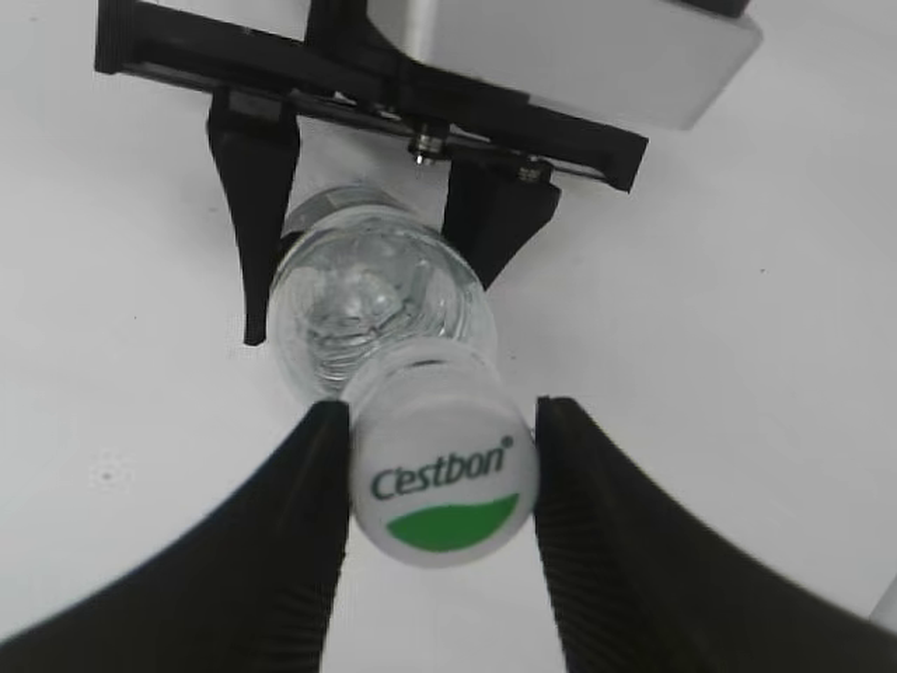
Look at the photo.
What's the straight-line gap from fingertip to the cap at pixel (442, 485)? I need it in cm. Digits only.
1.6
